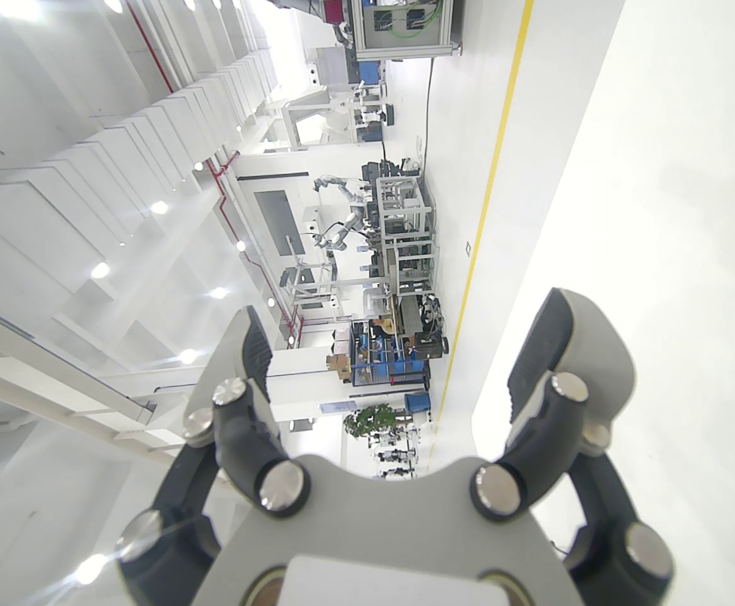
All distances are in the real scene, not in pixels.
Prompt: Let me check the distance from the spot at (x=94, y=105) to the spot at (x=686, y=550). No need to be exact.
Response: Roughly 4.8 m

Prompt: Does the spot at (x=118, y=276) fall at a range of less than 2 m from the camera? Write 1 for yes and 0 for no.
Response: 0

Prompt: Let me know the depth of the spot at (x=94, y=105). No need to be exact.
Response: Roughly 3.1 m

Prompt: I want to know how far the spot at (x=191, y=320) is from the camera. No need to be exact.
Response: Roughly 5.3 m

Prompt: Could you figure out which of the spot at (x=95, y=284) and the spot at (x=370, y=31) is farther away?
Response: The spot at (x=95, y=284)

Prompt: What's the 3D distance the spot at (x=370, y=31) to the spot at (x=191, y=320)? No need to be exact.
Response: Roughly 5.1 m

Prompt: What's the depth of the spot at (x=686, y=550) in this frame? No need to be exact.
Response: Roughly 0.2 m

